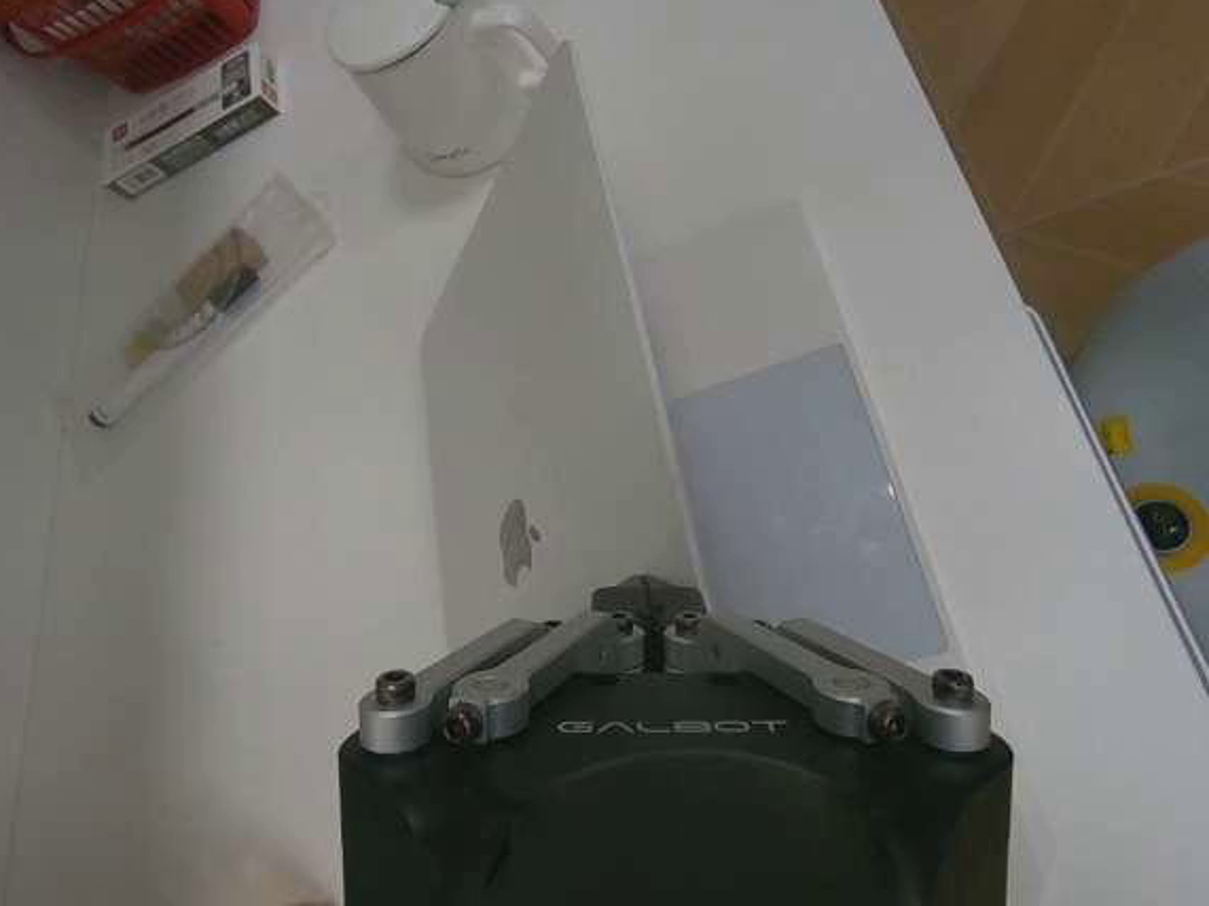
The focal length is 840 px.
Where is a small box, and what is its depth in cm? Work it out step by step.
Location: (193, 121)
Opposite edges: (105, 170), (275, 70)
Size in the image = √((275 - 105)² + (170 - 70)²) = 197 px
Real size ≈ 15.1 cm
Depth = focal length · real size / size in the image = 840 · 15.1 / 197 = 64.4 cm
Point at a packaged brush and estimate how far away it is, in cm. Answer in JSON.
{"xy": [208, 305], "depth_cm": 53.1}
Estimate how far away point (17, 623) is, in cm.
49.3
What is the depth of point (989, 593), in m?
0.317
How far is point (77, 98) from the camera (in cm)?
65.8
